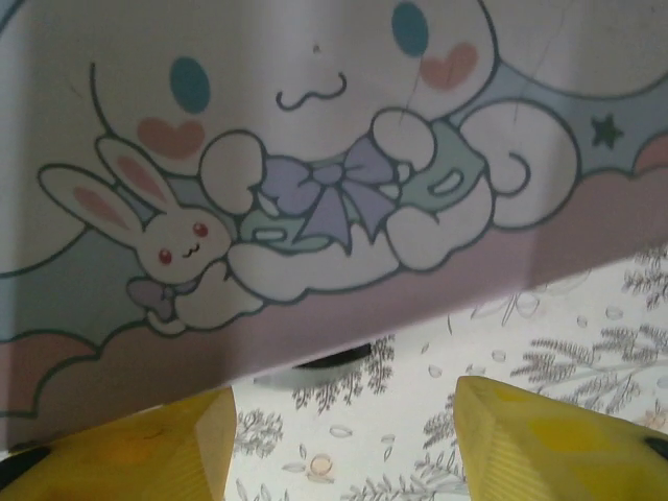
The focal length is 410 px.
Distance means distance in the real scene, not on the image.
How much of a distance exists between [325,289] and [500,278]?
29 mm

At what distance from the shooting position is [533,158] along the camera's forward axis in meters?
0.067

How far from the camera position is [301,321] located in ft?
0.212

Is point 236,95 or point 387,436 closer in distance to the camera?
point 236,95

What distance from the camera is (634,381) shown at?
6.11 inches

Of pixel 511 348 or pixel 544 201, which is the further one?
pixel 511 348

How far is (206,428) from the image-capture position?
0.076m

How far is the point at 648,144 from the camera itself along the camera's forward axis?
0.068 metres

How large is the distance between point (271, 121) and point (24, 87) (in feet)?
0.115

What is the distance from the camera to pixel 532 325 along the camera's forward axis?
5.86 inches

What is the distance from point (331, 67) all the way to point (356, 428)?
12.5cm

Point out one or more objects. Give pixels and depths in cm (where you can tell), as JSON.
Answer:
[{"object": "padlock", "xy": [332, 358]}, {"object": "tin", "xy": [313, 157], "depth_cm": 6.3}]

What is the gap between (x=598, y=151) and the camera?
0.068 metres

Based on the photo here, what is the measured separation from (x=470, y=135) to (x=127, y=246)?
56 mm

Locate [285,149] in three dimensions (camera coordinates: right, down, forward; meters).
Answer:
(-0.008, -0.016, 0.062)

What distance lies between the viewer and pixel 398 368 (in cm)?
14.5

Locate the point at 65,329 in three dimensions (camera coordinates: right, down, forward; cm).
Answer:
(-4.1, 1.2, 6.1)
